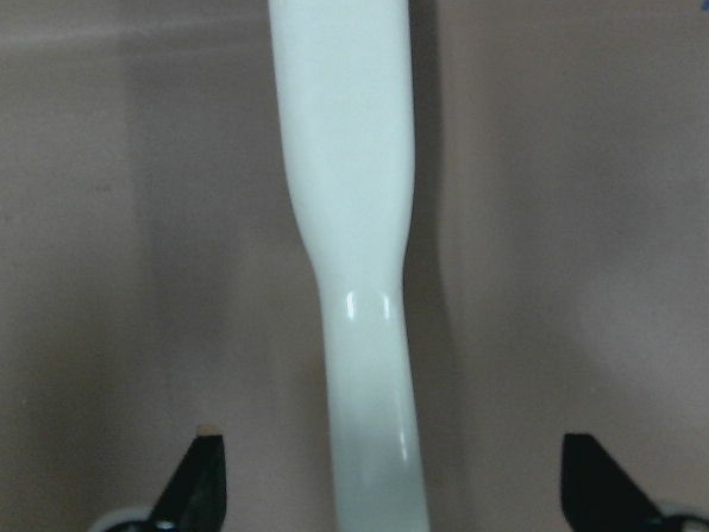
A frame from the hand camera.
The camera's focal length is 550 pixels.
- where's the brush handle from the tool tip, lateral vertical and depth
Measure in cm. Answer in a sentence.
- The three-part move needed to put the fingertips on the brush handle is 1.6 centimetres left, 11.7 centimetres up and 0.2 centimetres forward.
